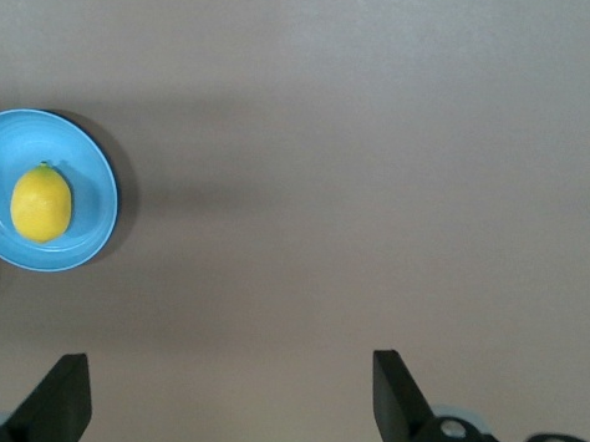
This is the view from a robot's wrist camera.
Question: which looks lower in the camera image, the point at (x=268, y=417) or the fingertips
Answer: the point at (x=268, y=417)

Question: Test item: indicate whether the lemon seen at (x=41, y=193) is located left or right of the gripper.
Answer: left

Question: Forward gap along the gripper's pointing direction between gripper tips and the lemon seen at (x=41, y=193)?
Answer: roughly 0.365 metres

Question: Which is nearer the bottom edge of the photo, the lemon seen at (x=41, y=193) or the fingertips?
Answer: the fingertips

